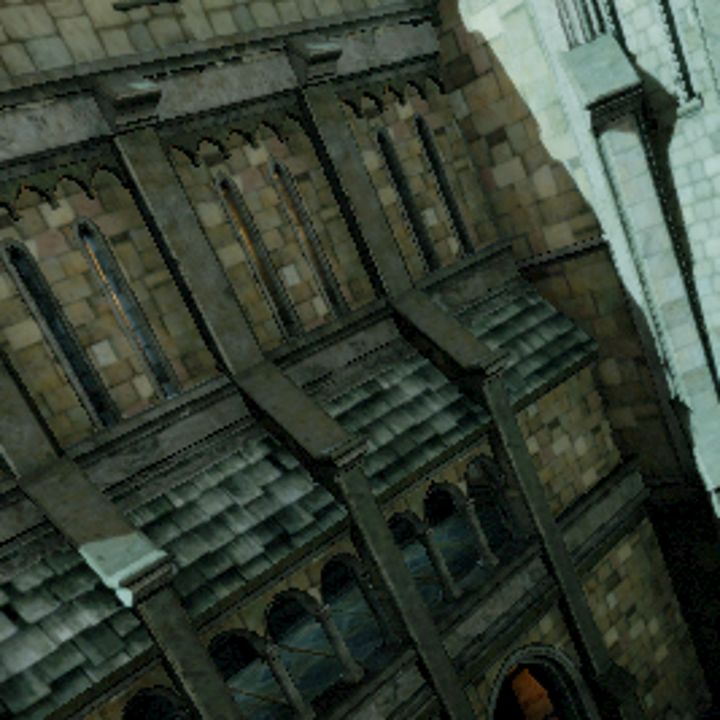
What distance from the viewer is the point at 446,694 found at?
41.4 ft

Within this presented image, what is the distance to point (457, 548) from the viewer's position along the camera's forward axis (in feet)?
59.9

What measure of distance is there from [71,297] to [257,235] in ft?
9.75

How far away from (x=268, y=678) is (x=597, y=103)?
11.5 metres

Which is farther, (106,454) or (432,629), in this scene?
(432,629)

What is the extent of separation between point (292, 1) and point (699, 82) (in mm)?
6286

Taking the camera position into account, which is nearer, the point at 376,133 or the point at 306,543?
the point at 306,543

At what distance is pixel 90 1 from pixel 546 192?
25.0 ft

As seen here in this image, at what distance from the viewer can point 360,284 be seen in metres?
14.8

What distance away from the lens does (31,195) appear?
477 inches

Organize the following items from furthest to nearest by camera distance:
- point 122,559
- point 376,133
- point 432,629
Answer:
1. point 376,133
2. point 432,629
3. point 122,559

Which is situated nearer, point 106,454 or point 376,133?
point 106,454

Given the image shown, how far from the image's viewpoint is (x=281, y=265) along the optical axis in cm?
1401

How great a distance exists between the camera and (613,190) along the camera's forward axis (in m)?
14.2

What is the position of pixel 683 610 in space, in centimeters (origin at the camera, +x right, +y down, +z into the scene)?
(674, 521, 1659)

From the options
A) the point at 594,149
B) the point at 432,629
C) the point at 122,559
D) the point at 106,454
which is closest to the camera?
the point at 122,559

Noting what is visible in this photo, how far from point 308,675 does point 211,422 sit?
5.54 m

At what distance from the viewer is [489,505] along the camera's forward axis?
2006 cm

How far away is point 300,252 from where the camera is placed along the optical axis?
14.2 metres

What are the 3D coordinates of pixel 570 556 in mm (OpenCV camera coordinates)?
(3839, 3597, 14930)

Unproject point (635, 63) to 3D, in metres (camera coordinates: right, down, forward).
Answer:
(4.39, -4.51, 14.06)

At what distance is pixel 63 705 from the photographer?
9797 millimetres

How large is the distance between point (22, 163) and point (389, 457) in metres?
6.00
